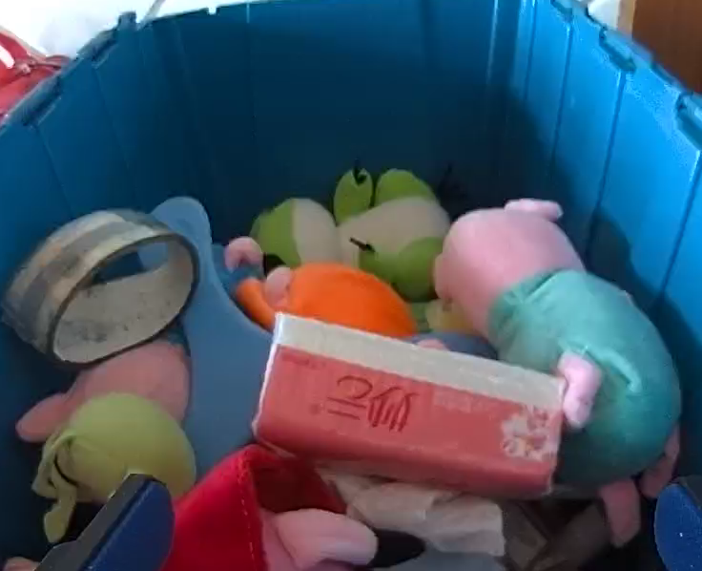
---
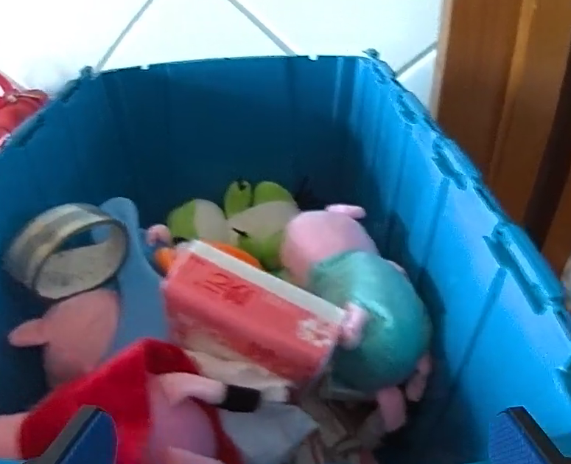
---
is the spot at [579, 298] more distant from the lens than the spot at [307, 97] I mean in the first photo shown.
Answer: nope
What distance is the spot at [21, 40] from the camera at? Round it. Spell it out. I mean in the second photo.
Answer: seventy-six centimetres
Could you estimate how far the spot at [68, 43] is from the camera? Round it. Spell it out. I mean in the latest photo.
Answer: seventy-eight centimetres
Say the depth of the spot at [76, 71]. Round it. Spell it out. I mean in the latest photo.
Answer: eighty-two centimetres
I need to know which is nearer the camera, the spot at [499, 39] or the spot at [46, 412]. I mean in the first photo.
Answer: the spot at [46, 412]
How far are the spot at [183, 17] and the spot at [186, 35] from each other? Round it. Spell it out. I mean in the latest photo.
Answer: four centimetres
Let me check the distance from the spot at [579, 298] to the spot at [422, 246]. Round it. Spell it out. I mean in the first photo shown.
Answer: twenty-seven centimetres
